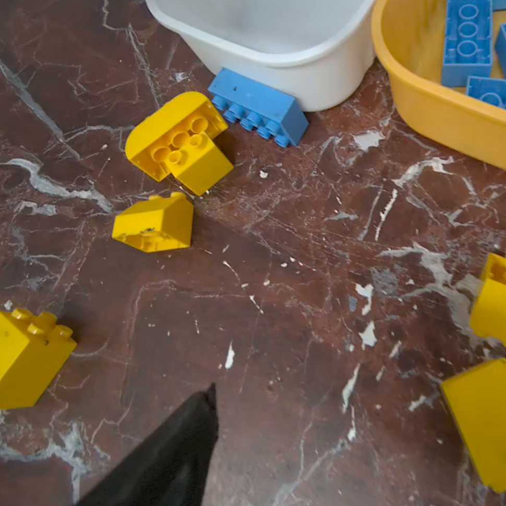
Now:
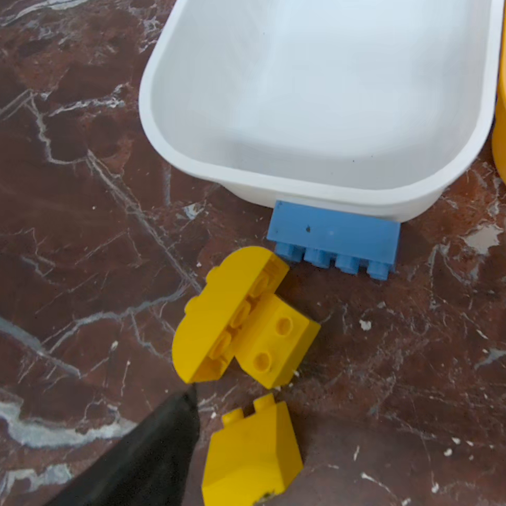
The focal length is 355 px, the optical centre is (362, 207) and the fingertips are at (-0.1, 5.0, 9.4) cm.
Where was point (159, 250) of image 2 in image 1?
[150, 96]
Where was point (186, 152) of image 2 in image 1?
[165, 11]
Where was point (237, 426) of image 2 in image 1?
[154, 200]
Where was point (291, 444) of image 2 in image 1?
[184, 222]
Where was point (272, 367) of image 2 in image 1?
[180, 162]
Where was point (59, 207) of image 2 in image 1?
[100, 55]
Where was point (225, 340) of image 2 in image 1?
[163, 148]
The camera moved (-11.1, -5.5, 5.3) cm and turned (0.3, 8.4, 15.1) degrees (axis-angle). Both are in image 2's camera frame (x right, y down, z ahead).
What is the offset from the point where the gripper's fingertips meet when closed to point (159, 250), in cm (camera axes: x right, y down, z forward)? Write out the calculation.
In image 1: (150, 96)
Lens distortion: small
Corrected for the turn = (150, 96) rotated by (-0.3, -8.4, -15.1) degrees = (48, 158)
Parallax in x = 48 - 159 = -111 px
Pixels from centre = 48 - 362 = -314 px
Depth = (focal length · move right - pixels from centre · move ahead) / parallax = (355 · (-11.1) - (-314) · 5.3) / (-111) = (-3940.5 - (-1664.2)) / (-111) = -2276.3 / (-111) = 20.5 cm
Right of the camera ≈ -11.7 cm
Down from the camera ≈ 2.3 cm
Offset = (right, down, depth) - fingertips = (-11.7, 2.3, 20.5) - (-0.1, 5.0, 9.4) = (-11.6, -2.7, 11.1) cm
Between the fingers? no
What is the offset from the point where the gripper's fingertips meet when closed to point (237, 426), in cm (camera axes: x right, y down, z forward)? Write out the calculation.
In image 1: (154, 200)
Lens distortion: small, but non-square pixels can throw off triangulation
Estimated depth ≈ 16.0 cm
Right of the camera ≈ -5.7 cm
Down from the camera ≈ 9.3 cm
Offset = (right, down, depth) - fingertips = (-5.7, 9.3, 16.0) - (-0.1, 5.0, 9.4) = (-5.6, 4.3, 6.6) cm
Between the fingers? no
